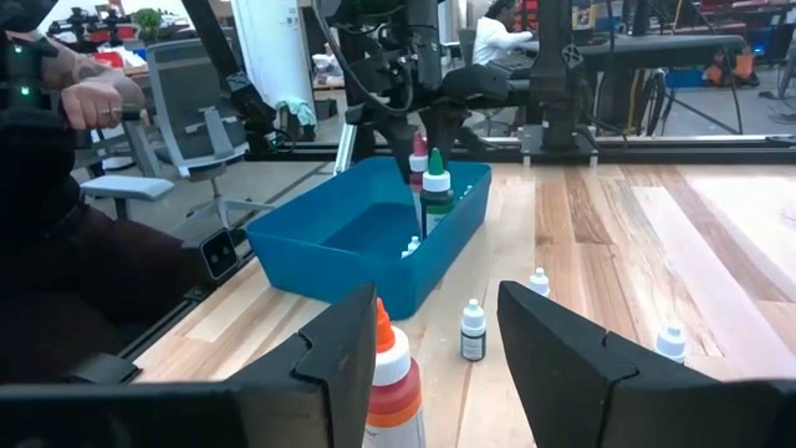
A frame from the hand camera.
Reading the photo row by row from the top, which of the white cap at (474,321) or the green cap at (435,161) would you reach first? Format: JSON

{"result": "the green cap"}

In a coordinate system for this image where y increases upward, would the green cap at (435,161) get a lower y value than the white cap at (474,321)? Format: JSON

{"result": "no"}

